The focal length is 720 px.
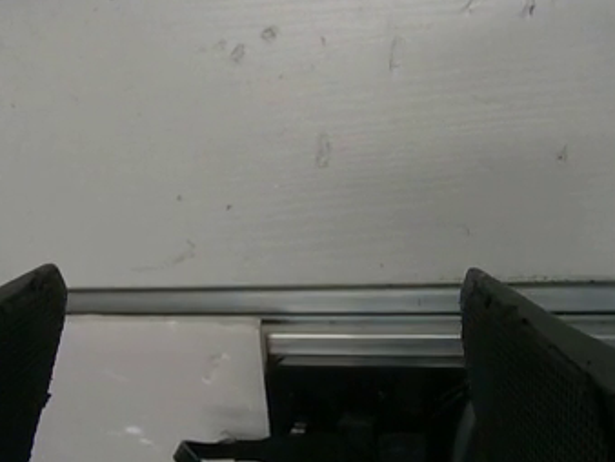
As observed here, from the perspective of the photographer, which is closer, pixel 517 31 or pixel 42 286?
pixel 42 286

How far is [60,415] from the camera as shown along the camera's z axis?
34.8 cm

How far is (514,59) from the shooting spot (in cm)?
26.3

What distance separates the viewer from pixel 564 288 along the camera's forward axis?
0.283 meters

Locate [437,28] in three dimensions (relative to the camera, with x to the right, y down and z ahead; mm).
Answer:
(49, -76, 265)

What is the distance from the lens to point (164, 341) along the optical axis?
0.323 metres

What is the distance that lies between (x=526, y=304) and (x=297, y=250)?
18.6 centimetres

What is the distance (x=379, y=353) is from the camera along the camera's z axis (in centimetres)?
30.7

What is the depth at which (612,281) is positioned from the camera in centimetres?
27.8

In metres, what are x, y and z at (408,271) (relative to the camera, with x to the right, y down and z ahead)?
(0.041, 0.017, 0.295)

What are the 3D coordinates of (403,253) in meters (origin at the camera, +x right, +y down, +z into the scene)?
(0.039, 0.009, 0.293)

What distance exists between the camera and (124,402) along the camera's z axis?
1.104 feet

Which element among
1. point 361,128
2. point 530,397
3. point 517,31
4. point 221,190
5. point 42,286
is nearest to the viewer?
point 530,397

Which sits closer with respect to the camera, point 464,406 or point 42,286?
point 42,286

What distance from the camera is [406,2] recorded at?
0.265 metres

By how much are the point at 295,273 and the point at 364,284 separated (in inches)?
1.17

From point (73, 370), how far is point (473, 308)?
25.2cm

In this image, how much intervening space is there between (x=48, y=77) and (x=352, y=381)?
0.615 feet

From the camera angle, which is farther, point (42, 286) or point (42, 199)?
point (42, 199)

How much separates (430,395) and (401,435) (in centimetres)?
2.6

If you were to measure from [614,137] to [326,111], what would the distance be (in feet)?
0.354

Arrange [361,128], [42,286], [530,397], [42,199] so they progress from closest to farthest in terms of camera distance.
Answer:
[530,397] → [42,286] → [361,128] → [42,199]

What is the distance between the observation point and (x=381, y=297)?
0.301 m
